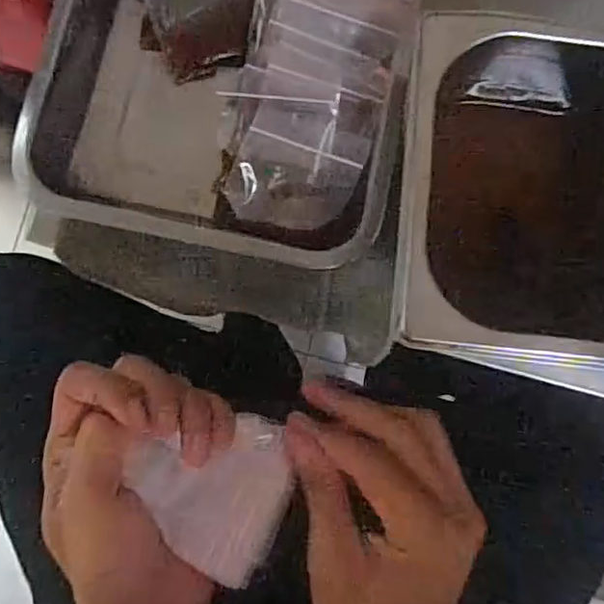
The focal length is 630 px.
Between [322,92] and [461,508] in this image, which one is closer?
[461,508]

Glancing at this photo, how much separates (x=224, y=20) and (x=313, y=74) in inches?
3.08

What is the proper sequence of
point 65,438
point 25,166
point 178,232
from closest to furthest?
point 65,438 < point 25,166 < point 178,232

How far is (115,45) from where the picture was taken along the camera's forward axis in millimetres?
378

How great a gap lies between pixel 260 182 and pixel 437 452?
167 millimetres

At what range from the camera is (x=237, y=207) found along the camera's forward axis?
35.6 cm

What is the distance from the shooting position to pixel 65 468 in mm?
280

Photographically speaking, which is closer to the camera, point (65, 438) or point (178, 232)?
point (65, 438)

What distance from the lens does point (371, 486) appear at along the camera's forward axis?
295 millimetres

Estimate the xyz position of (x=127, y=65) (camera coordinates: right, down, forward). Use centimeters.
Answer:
(-11.1, -15.1, 38.4)

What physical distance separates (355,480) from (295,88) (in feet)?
0.701

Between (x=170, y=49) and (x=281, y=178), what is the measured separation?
123mm

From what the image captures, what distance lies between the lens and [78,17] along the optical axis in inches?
14.08

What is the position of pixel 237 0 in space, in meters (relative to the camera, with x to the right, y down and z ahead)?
(-0.041, -0.191, 0.380)

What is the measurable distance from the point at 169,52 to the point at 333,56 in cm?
10.9

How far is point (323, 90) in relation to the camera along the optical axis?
355 millimetres

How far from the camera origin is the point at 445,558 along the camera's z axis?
0.996ft

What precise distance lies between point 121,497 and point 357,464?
0.106 meters

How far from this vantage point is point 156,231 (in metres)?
0.375

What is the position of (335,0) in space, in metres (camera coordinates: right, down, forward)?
(0.020, -0.178, 0.355)

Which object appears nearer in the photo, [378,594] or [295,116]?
[378,594]

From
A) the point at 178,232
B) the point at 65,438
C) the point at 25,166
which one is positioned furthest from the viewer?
the point at 178,232

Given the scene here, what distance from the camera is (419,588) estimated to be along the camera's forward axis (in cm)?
30.4
